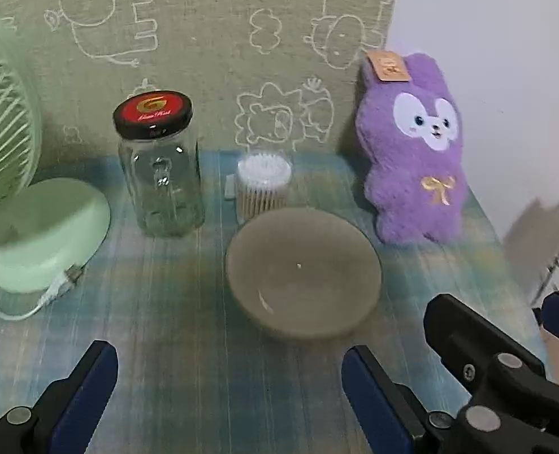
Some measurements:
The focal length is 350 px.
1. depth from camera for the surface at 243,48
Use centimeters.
35.2 cm.
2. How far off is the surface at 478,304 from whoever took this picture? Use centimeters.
33.9 cm.
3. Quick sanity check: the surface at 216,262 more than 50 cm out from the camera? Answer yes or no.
No.
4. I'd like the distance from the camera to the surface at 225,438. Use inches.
9.1 in.
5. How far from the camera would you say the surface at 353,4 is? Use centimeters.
32.3 cm.
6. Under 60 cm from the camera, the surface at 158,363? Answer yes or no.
Yes.
